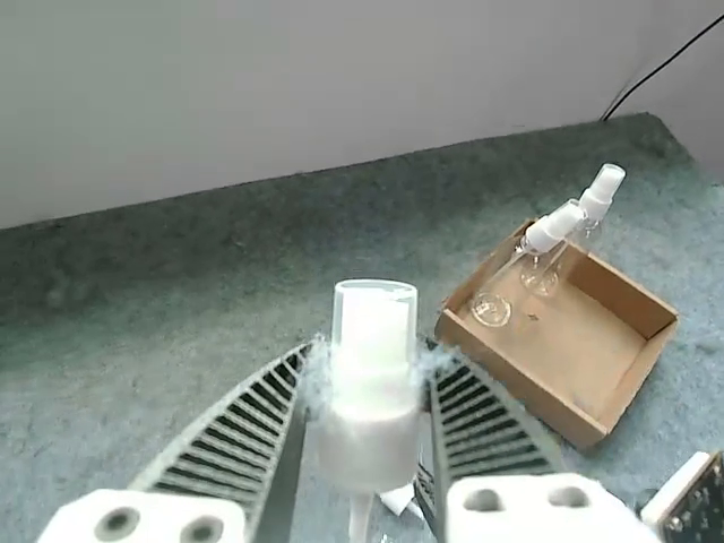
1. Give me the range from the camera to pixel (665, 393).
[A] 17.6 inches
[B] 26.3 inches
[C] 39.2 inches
A
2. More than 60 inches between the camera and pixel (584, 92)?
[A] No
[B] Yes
A
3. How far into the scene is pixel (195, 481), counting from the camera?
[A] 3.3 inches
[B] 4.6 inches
A
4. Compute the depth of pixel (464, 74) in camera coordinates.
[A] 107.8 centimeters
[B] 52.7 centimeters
B
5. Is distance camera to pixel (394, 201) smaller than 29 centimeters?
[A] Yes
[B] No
B
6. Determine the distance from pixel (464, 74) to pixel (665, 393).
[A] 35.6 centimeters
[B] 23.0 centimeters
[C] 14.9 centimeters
A
